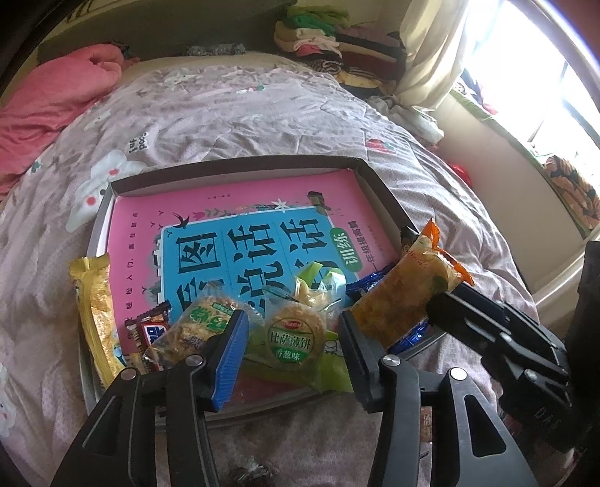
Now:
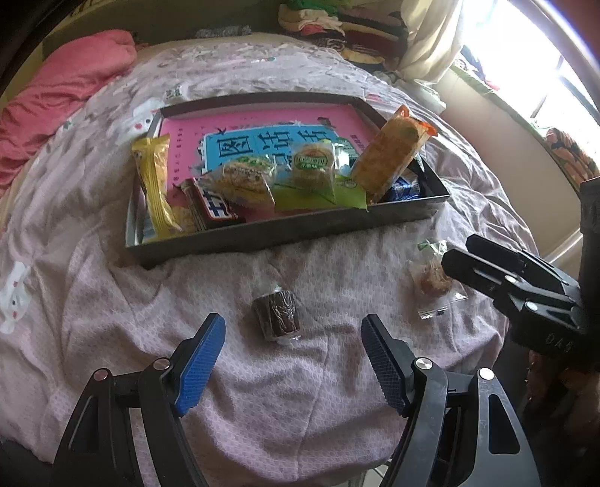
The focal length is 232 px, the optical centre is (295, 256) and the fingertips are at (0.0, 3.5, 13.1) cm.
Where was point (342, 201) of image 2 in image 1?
[330, 383]
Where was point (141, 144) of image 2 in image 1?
[78, 269]
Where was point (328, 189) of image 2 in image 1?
[312, 375]
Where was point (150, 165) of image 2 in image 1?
[89, 316]
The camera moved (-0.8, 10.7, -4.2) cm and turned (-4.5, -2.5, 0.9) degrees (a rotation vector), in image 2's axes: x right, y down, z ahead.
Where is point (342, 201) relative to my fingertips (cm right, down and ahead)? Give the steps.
Match in image 1: (330, 383)
Lens distortion: too large to triangulate
Estimated depth ≈ 16.8 cm
Right of the camera ≈ 3.6 cm
Down from the camera ≈ -4.2 cm
Offset = (right, down, depth) - fingertips = (3.6, -4.2, 16.8) - (0.0, 3.5, 13.1) = (3.6, -7.7, 3.7) cm
Between the fingers? no
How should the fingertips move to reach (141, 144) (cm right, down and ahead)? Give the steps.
Match in image 1: (78, 269)
Lens distortion: too large to triangulate
Estimated depth ≈ 16.1 cm
Right of the camera ≈ -14.3 cm
Down from the camera ≈ -10.4 cm
Offset = (right, down, depth) - fingertips = (-14.3, -10.4, 16.1) - (0.0, 3.5, 13.1) = (-14.3, -13.9, 3.0) cm
Between the fingers? no
